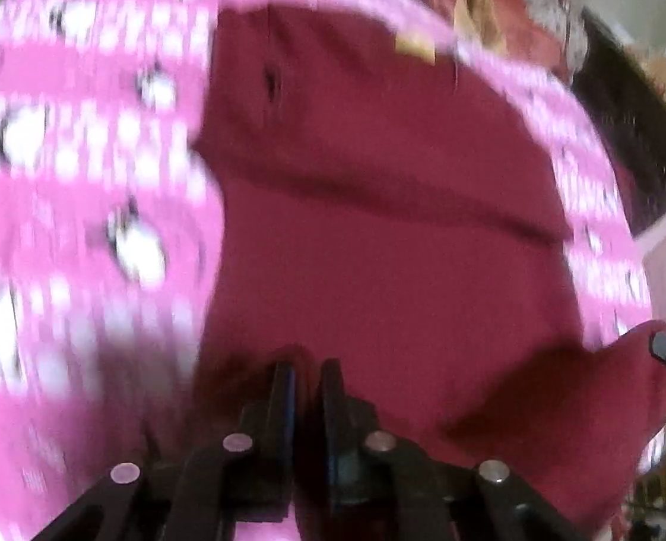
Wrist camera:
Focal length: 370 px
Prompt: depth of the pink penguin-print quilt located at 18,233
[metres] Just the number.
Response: 0.160

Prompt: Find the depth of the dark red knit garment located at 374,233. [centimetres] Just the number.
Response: 26.6

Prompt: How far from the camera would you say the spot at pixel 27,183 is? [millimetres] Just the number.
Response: 172

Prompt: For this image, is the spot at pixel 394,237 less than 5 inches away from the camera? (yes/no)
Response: No

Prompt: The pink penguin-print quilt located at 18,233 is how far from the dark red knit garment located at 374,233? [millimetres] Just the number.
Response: 246

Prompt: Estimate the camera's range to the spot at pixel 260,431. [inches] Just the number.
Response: 3.2

